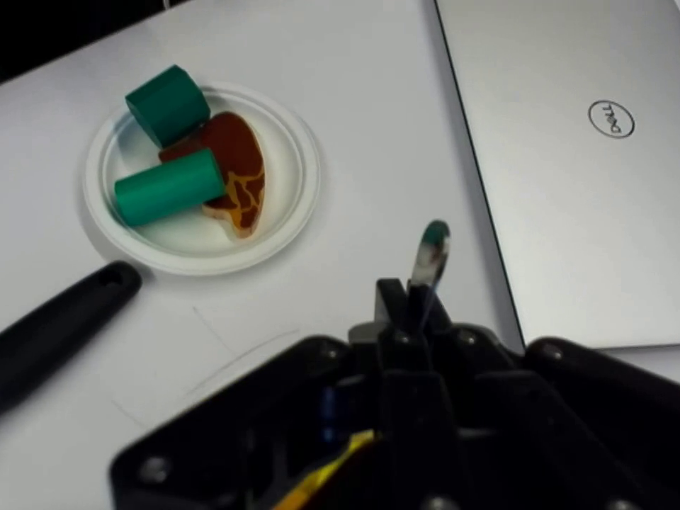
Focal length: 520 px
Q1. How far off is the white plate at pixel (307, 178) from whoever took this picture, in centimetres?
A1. ~34.9 cm

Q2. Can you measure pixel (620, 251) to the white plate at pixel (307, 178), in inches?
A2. ~8.6 in

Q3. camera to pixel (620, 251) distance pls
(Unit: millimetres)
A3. ~367 mm

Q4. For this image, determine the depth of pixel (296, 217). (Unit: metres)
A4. ~0.334 m

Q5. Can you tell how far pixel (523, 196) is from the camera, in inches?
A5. ~14.7 in

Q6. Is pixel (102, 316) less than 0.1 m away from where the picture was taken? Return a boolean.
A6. false

